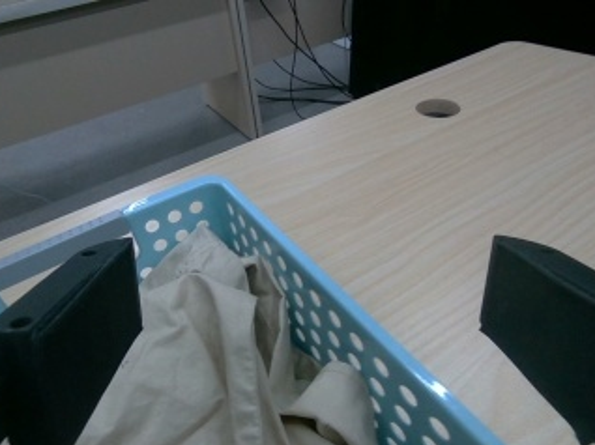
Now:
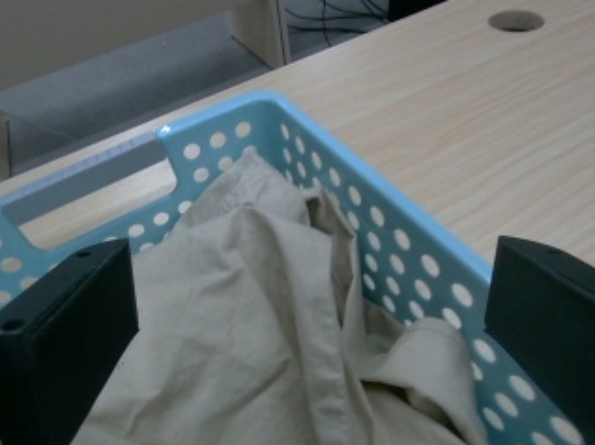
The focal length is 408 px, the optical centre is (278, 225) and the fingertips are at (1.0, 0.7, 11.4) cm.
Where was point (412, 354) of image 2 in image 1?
[320, 391]
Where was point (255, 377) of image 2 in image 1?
[194, 415]
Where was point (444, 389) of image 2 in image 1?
[341, 418]
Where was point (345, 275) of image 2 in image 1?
[276, 328]
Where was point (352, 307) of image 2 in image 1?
[279, 355]
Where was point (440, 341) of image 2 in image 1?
[342, 379]
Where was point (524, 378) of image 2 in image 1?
[404, 407]
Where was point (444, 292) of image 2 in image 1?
[346, 340]
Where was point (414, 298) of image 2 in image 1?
[330, 346]
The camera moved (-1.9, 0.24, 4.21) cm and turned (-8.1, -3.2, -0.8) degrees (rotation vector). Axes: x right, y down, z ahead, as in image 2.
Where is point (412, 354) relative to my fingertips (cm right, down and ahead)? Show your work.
Match in image 1: (320, 391)
Lens distortion: small
With the camera's turn undone = (320, 391) rotated by (8.1, 3.2, 0.8) degrees = (339, 329)
Shift in x = 339 - 412 = -73 px
Pixels from centre = 339 - 278 = 61 px
Depth = (focal length · move right - pixels from centre · move ahead) / shift = (408 · (-1.9) - 61 · 4.21) / (-73) = (-775.2 - 256.81) / (-73) = -1032.01 / (-73) = 14.1 cm
Right of the camera = (x - centre x) · depth / focal length = (412 - 278) · 14.1 / 408 = 4.6 cm
Down from the camera = (y - centre y) · depth / focal length = (354 - 225) · 14.1 / 408 = 4.5 cm
Offset = (right, down, depth) - fingertips = (4.6, 4.5, 14.1) - (1.0, 0.7, 11.4) = (3.6, 3.8, 2.7) cm
Would closing now pinch that exact spot? no
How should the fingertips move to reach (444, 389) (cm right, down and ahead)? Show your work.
Match in image 1: (341, 418)
Lens distortion: small
With the camera's turn undone = (341, 418) rotated by (8.1, 3.2, 0.8) degrees = (358, 354)
Shift in x = 358 - 444 = -86 px
Pixels from centre = 358 - 278 = 80 px
Depth = (focal length · move right - pixels from centre · move ahead) / shift = (408 · (-1.9) - 80 · 4.21) / (-86) = (-775.2 - 336.8) / (-86) = -1112 / (-86) = 12.9 cm
Right of the camera = (x - centre x) · depth / focal length = (444 - 278) · 12.9 / 408 = 5.2 cm
Down from the camera = (y - centre y) · depth / focal length = (389 - 225) · 12.9 / 408 = 5.2 cm
Offset = (right, down, depth) - fingertips = (5.2, 5.2, 12.9) - (1.0, 0.7, 11.4) = (4.2, 4.5, 1.5) cm
Would closing now pinch that exact spot? no
